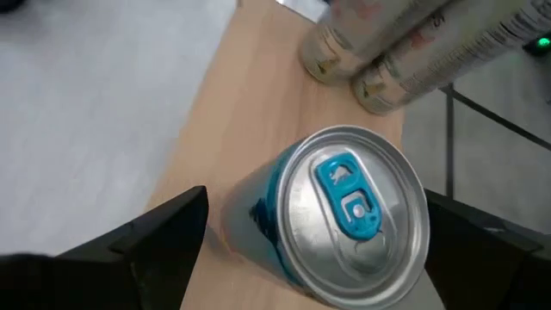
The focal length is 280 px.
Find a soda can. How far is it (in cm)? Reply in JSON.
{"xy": [325, 212], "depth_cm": 7.8}
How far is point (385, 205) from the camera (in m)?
0.085
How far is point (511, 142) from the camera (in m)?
2.090
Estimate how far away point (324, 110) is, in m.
0.253
